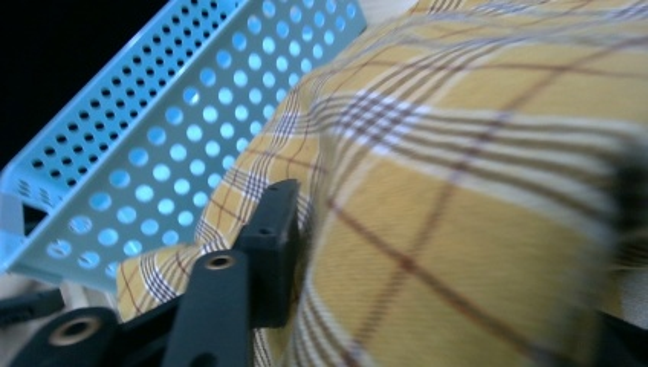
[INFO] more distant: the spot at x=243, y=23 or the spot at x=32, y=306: The spot at x=32, y=306.
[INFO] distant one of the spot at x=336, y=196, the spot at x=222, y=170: The spot at x=222, y=170.
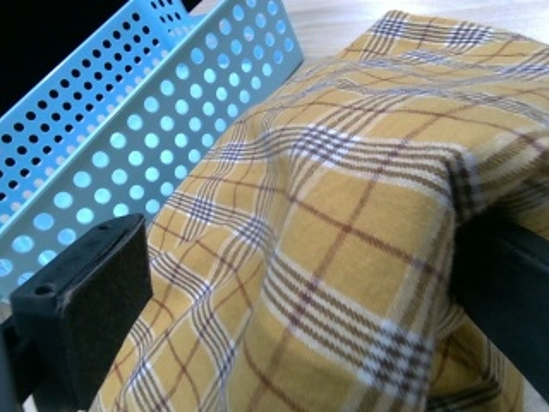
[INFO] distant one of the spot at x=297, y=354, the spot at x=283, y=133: The spot at x=283, y=133.
